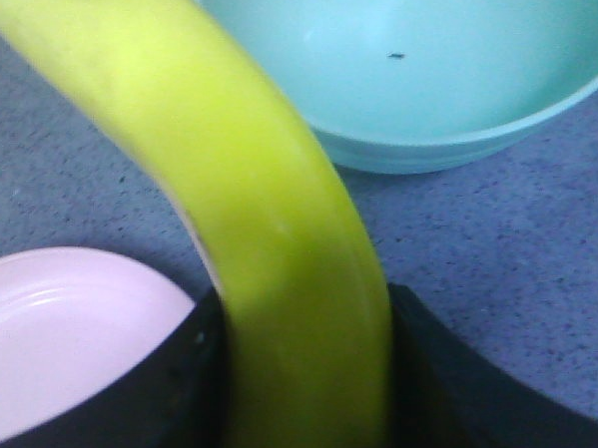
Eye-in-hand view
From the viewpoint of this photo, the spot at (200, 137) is 8 cm away.
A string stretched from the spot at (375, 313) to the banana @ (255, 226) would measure 3 cm.
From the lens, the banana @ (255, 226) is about 8 cm away.
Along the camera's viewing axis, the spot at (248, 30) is 24 cm out.
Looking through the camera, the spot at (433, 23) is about 29 cm away.
